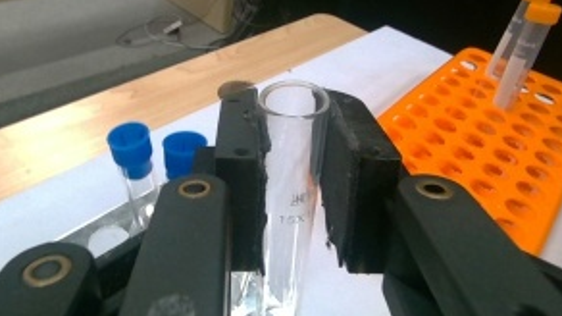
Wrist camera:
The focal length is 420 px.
Query: The blue cap at pixel (127, 137): how wide?
Result: 14 mm
Query: What's the depth of the blue cap at pixel (127, 137) in this frame?
Result: 159 mm
Query: Tell me the actual length of the blue cap at pixel (127, 137).
Result: 22 mm
